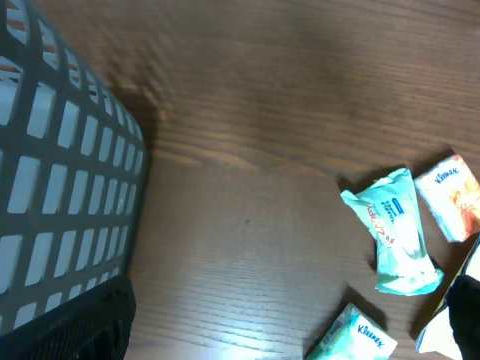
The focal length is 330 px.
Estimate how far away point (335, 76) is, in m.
0.36
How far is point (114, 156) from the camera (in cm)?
23.7
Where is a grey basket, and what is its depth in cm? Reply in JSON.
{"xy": [57, 154], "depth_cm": 16.8}
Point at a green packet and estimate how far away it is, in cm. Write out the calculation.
Position in the image: (383, 205)
Opposite edges: (375, 182), (417, 294)
Apparent span = √((417 − 375)² + (294 − 182)²) = 120 px
Real span ≈ 11.1 cm
Distance from the camera = focal length × real span ÷ apparent span = 330 × 11.1 ÷ 120 = 30.5 cm
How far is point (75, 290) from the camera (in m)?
0.21
